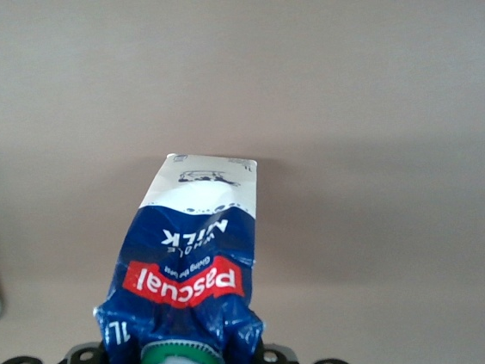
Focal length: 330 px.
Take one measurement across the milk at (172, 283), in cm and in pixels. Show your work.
True size ≈ 5.3 cm
Edge pixels: (111, 283), (251, 283)
Size in pixels = 251 - 111 = 140 px
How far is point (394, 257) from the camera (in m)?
0.357
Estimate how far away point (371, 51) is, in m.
0.296
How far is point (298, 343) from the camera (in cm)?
39.8
